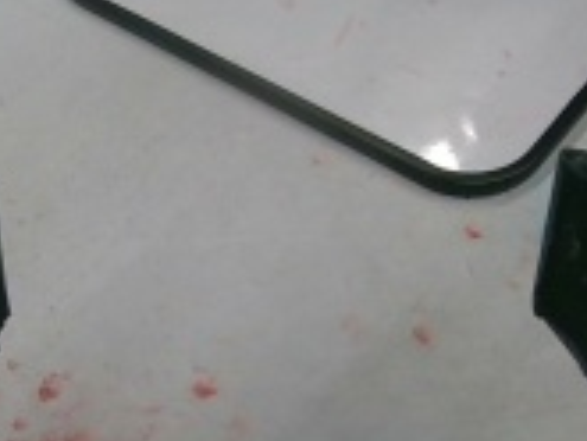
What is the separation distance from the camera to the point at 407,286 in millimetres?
167

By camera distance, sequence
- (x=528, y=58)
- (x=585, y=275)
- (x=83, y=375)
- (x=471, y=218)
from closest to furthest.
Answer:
(x=585, y=275), (x=83, y=375), (x=471, y=218), (x=528, y=58)

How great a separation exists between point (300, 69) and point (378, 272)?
0.212 ft

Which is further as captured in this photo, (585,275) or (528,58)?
(528,58)

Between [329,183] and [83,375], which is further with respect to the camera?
[329,183]

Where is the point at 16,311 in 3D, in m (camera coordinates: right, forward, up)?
(-0.062, 0.167, -0.020)

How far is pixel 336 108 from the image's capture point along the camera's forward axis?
0.196 meters

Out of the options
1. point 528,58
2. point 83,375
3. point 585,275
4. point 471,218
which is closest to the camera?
point 585,275

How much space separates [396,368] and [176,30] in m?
0.118

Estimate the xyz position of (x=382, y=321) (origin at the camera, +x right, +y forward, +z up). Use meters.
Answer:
(0.018, 0.162, -0.021)

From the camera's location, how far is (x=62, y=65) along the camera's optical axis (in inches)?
8.57

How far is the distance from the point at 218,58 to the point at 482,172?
77 millimetres

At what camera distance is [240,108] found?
0.665ft

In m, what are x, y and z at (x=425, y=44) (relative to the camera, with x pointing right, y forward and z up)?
(0.034, 0.209, 0.046)

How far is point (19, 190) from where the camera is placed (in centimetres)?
18.9

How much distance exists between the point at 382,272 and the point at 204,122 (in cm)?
6.4

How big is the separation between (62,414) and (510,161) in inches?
4.49

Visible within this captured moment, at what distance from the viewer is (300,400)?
15.2 cm

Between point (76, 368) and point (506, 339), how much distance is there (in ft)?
0.290

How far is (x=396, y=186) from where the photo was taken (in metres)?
0.184

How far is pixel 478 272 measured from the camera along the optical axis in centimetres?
16.9

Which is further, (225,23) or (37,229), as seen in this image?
(225,23)

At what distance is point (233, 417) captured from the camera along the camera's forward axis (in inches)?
5.91
